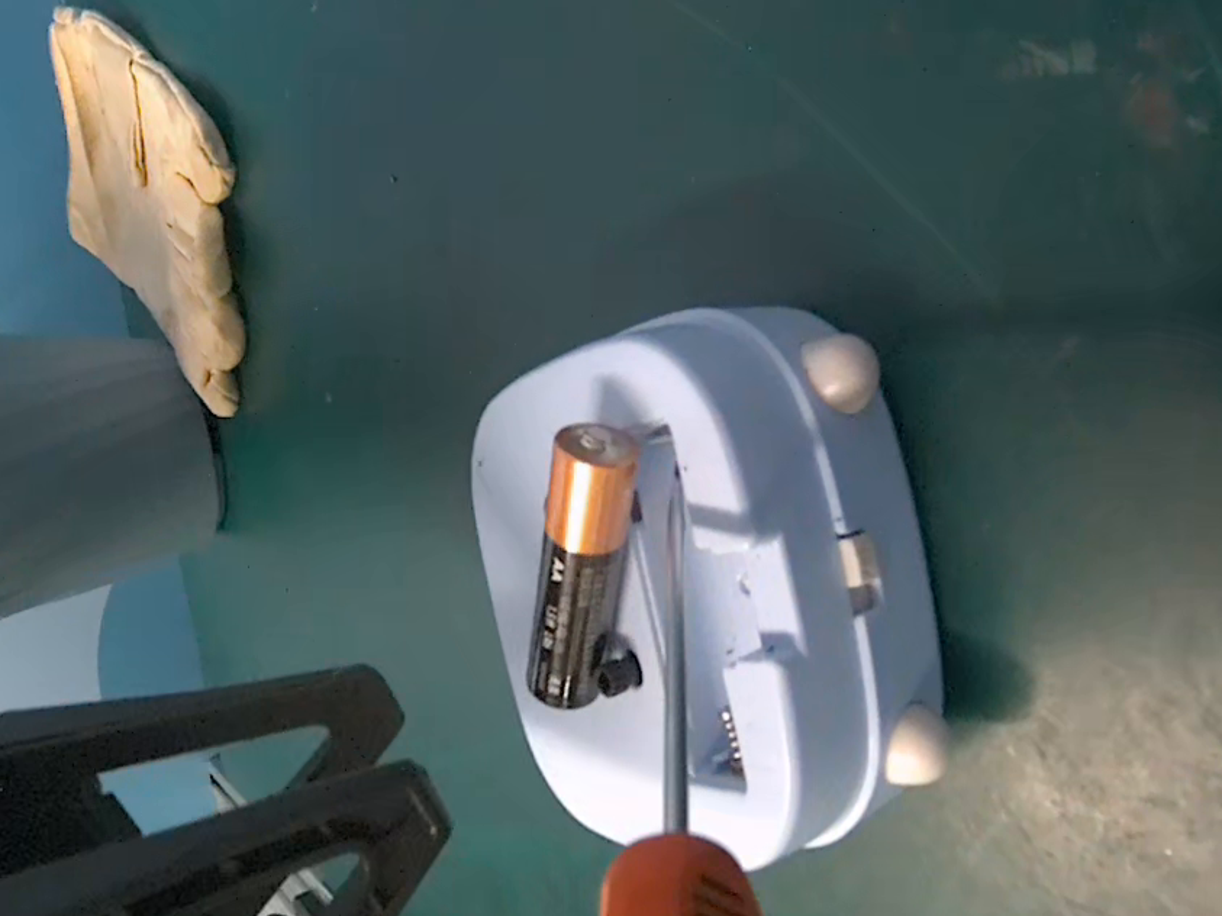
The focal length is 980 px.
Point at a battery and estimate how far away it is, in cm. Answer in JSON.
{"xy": [595, 451], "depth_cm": 16.5}
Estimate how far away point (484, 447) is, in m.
0.199
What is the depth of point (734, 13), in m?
0.174
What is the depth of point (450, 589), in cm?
31.3
